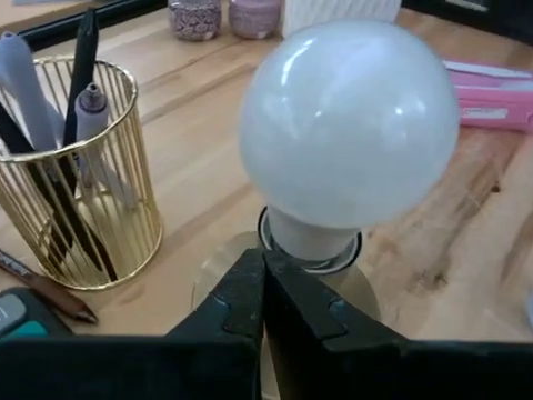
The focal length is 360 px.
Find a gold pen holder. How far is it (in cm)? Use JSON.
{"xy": [72, 192], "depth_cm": 15.1}
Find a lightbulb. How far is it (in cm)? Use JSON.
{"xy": [349, 126], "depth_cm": 9.1}
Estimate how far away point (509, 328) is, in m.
0.194
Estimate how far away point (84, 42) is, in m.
0.169
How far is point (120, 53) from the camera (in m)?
0.399
